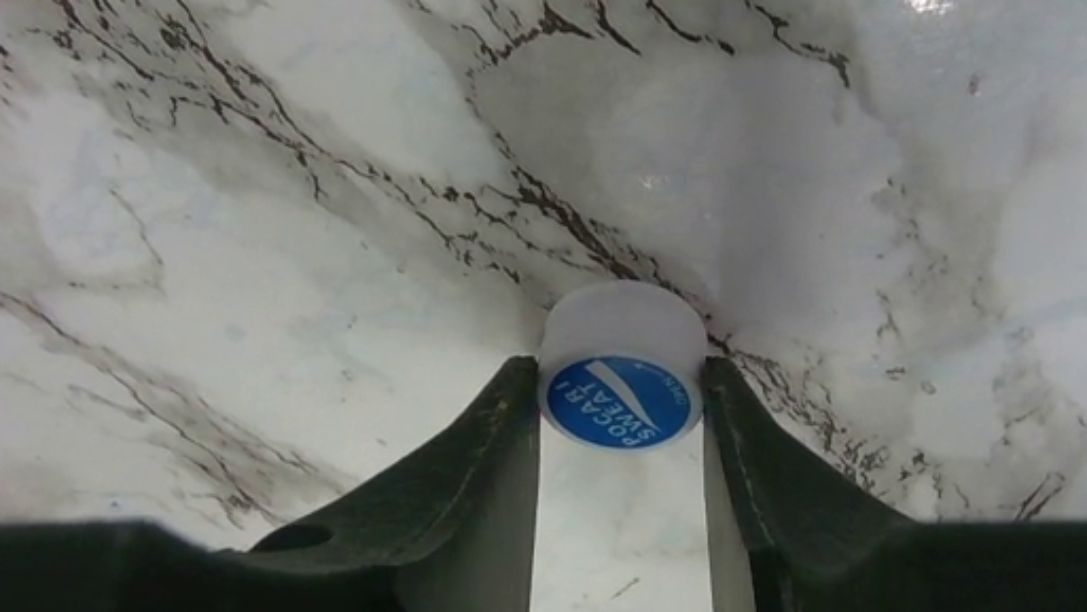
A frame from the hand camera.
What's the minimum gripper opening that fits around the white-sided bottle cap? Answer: About 1.0 inches, judging by the image.
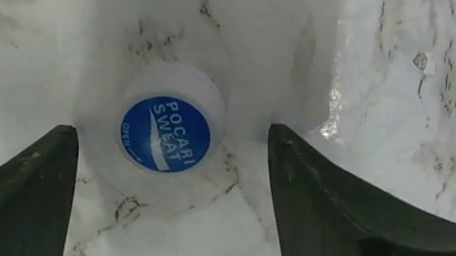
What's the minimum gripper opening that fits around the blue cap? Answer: About 1.0 inches, judging by the image.
